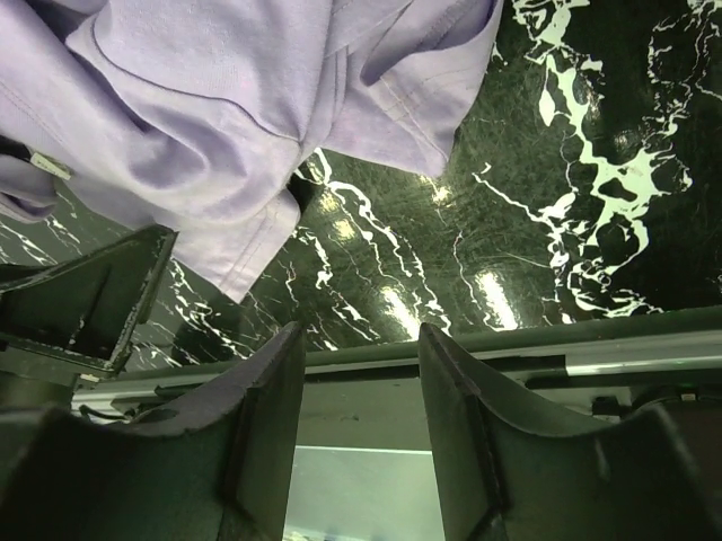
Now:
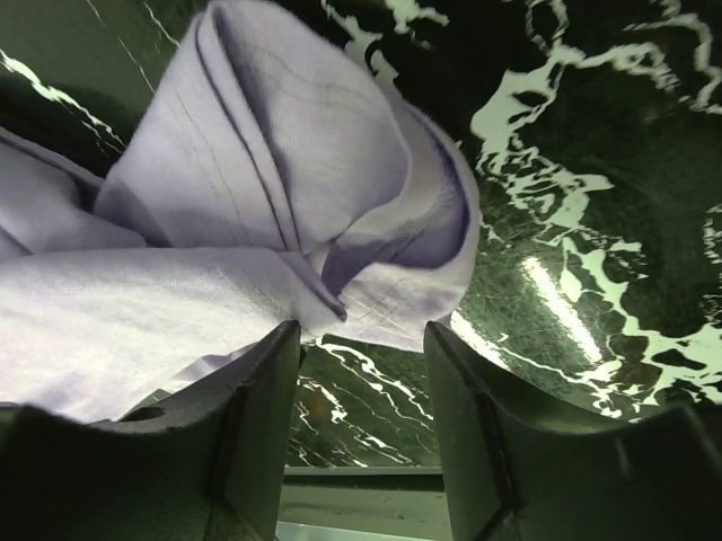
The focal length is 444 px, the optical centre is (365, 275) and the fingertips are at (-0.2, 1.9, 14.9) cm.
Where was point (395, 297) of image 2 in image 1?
[420, 94]
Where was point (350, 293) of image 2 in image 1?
[386, 80]
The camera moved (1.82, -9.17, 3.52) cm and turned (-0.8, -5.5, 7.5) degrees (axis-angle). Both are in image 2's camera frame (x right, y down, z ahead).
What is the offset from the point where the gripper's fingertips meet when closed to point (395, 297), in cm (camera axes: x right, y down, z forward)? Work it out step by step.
Same point in image 1: (420, 94)
Lens distortion: small
With the camera's turn undone = (420, 94) rotated by (0.8, 5.5, -7.5) degrees = (439, 76)
Shift in y = 76 - 297 = -221 px
Pixels from centre = 76 - 275 = -199 px
Depth = (focal length × move down - pixels from centre × move ahead) / shift = (444 × (-9.17) - (-199) × 3.52) / (-221) = (-4071.48 - (-700.48)) / (-221) = -3371 / (-221) = 15.3 cm
Right of the camera = (x - centre x) × depth / focal length = (395 - 365) × 15.3 / 444 = 1.0 cm
Down from the camera = (y - centre y) × depth / focal length = (297 - 275) × 15.3 / 444 = 0.8 cm
Offset = (right, down, depth) - fingertips = (1.0, 0.8, 15.3) - (-0.2, 1.9, 14.9) = (1.2, -1.1, 0.4) cm
Is that point where the fingertips would close? maybe
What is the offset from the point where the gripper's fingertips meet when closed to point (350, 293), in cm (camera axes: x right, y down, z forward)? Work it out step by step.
Same point in image 1: (386, 80)
Lens distortion: small
With the camera's turn undone = (386, 80) rotated by (0.8, 5.5, -7.5) degrees = (403, 67)
Shift in y = 67 - 293 = -226 px
Pixels from centre = 67 - 275 = -208 px
Depth = (focal length × move down - pixels from centre × move ahead) / shift = (444 × (-9.17) - (-208) × 3.52) / (-226) = (-4071.48 - (-732.16)) / (-226) = -3339.32 / (-226) = 14.8 cm
Right of the camera = (x - centre x) × depth / focal length = (350 - 365) × 14.8 / 444 = -0.5 cm
Down from the camera = (y - centre y) × depth / focal length = (293 - 275) × 14.8 / 444 = 0.6 cm
Offset = (right, down, depth) - fingertips = (-0.5, 0.6, 14.8) - (-0.2, 1.9, 14.9) = (-0.3, -1.3, -0.1) cm
Is that point where the fingertips would close? maybe
